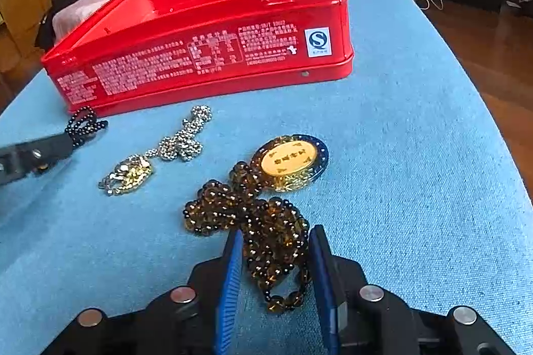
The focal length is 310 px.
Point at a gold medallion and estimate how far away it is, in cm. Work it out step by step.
Position in the image: (291, 160)
Opposite edges: (262, 179), (322, 142)
Apparent span = sqrt((322 - 262)^2 + (179 - 142)^2) = 70 px
Real span: about 3.6 cm
Distance = focal length * real span / apparent span = 310 * 3.6 / 70 = 15.9 cm
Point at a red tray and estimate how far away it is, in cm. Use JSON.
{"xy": [248, 19], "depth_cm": 17.2}
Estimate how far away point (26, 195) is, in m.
0.184
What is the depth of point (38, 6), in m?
2.053
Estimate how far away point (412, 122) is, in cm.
16.2
